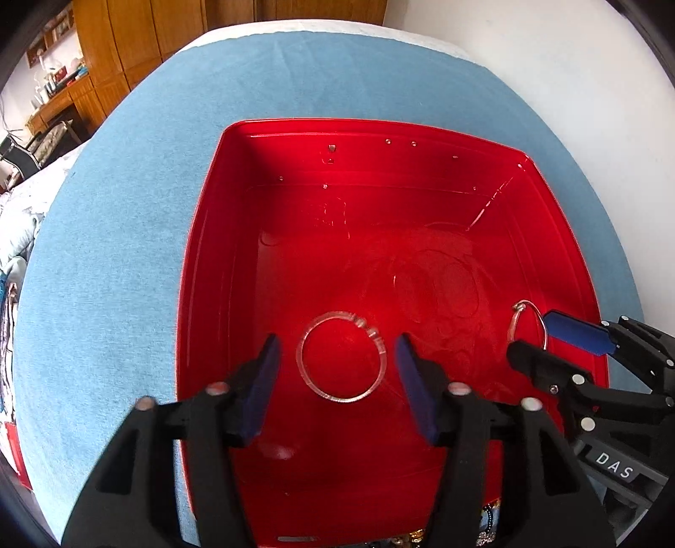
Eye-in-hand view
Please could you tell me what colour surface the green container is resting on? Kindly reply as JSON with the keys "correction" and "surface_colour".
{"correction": "The container is red, not green.", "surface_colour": "blue"}
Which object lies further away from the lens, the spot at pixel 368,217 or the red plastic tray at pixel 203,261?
spot at pixel 368,217
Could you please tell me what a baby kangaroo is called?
A baby kangaroo is called a joey.
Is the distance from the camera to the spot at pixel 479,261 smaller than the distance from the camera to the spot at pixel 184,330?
No
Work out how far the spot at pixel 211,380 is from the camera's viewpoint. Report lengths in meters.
0.115
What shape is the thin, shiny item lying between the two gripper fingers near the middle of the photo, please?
A round ring
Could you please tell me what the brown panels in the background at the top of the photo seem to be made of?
The brown panels seem to be made of wood.
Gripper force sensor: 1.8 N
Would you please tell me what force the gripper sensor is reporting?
1.8 N
